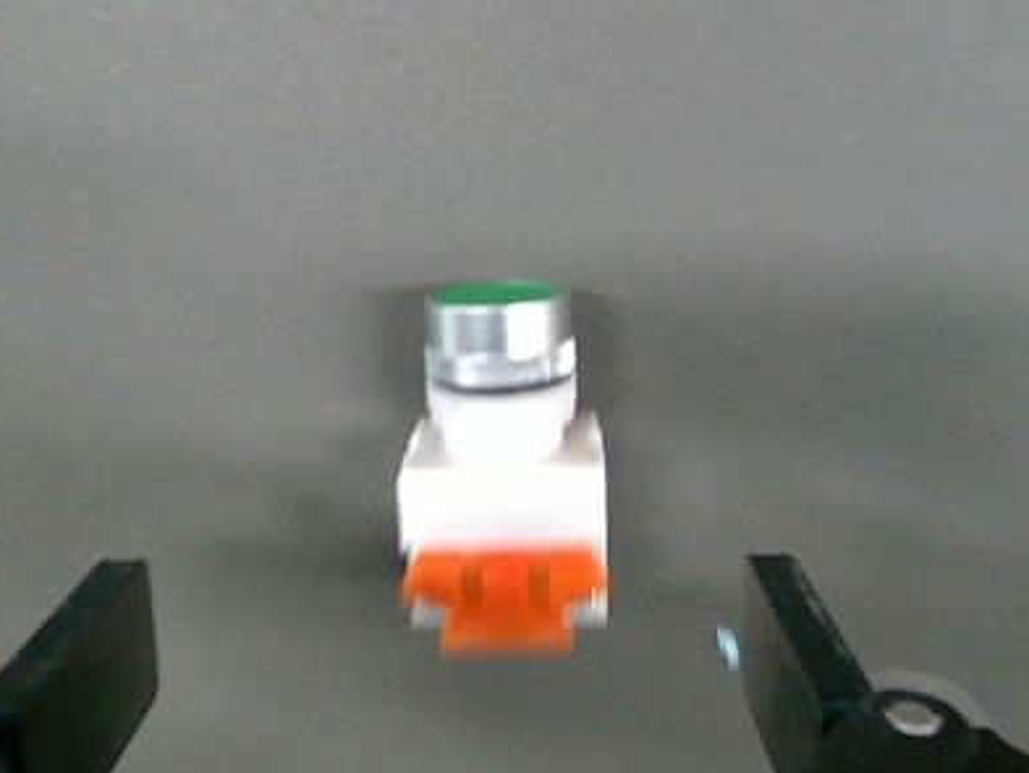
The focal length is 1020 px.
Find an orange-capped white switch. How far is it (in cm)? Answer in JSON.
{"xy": [504, 465], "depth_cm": 18.6}
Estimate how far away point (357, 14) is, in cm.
19.7
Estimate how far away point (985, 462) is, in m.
0.210
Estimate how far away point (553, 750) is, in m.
0.223
